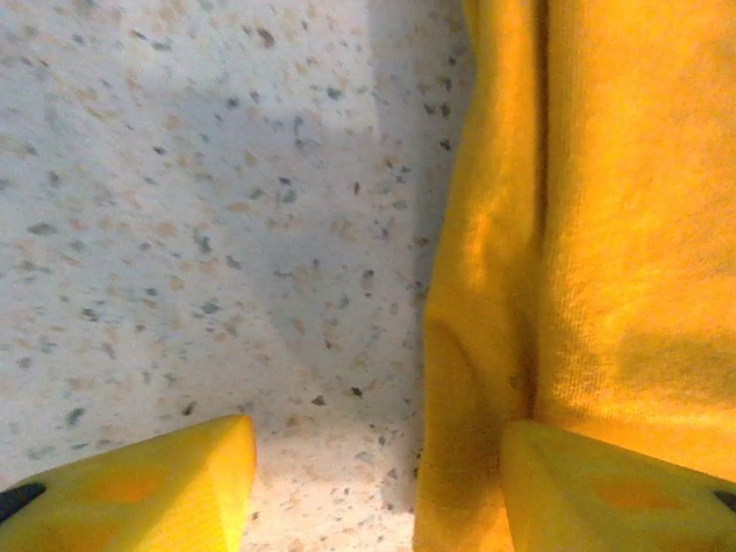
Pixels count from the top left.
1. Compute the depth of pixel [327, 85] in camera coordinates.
roughly 9.8 cm
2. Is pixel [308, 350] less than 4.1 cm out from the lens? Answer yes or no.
no
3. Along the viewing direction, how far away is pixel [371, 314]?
roughly 10.0 cm
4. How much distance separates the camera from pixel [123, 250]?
roughly 9.6 cm
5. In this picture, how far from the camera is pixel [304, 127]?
roughly 9.7 cm
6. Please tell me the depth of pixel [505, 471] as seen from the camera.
roughly 9.0 cm
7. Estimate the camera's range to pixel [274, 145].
roughly 9.7 cm
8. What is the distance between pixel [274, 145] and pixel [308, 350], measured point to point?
roughly 4.5 cm
